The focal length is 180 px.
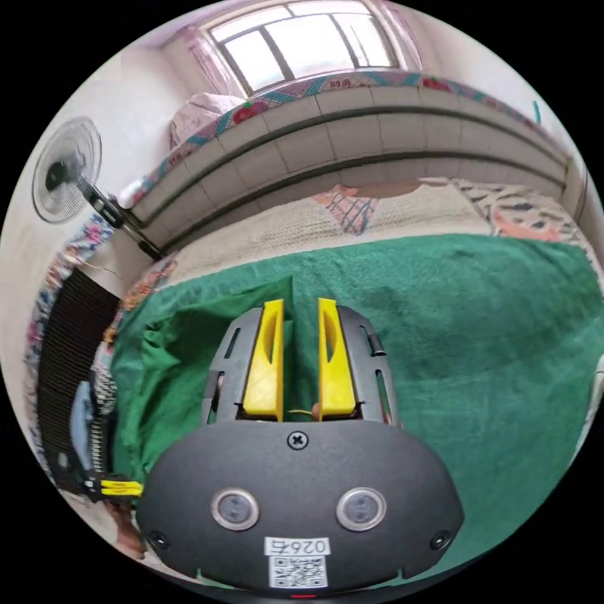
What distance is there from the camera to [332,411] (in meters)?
0.06

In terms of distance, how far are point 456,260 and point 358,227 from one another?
0.27 metres

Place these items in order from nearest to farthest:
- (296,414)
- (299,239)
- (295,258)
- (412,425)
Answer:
(412,425), (296,414), (295,258), (299,239)

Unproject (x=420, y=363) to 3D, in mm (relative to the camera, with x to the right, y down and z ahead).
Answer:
(133, 65, 173)

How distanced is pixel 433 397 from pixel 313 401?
0.14 metres

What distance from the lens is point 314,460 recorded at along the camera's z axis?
3.9 cm

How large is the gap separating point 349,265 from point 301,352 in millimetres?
147

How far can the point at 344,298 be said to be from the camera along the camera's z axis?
0.24 m

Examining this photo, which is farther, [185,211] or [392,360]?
[185,211]

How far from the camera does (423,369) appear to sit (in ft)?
0.55

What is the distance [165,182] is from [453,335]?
5.083 feet

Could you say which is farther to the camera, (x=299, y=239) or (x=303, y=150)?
(x=303, y=150)

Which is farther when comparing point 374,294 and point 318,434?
point 374,294

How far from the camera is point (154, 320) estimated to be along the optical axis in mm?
434

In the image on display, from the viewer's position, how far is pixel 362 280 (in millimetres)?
244

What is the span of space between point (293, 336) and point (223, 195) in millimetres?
1216

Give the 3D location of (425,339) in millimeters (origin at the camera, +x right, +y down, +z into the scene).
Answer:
(143, 38, 181)

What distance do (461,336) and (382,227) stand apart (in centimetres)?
32.2

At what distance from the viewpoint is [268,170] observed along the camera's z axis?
34.18 inches

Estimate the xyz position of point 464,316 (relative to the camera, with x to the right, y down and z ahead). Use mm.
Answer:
(199, 12, 169)

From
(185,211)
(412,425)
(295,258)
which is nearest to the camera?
(412,425)

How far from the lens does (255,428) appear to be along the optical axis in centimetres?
4.7

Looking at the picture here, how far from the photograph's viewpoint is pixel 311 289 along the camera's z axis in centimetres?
26.9
